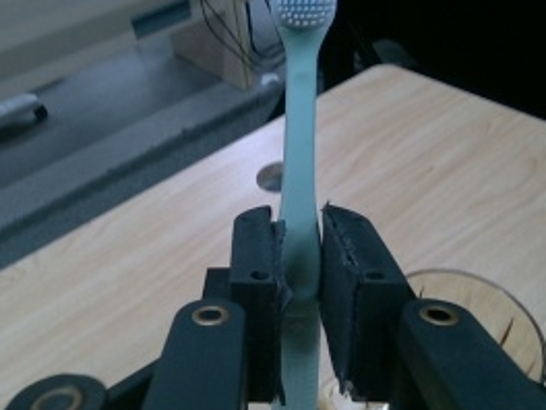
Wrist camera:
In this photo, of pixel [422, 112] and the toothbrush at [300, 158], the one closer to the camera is the toothbrush at [300, 158].
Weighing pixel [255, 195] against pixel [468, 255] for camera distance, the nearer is pixel [468, 255].
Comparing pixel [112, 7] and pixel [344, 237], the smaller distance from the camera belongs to pixel [344, 237].
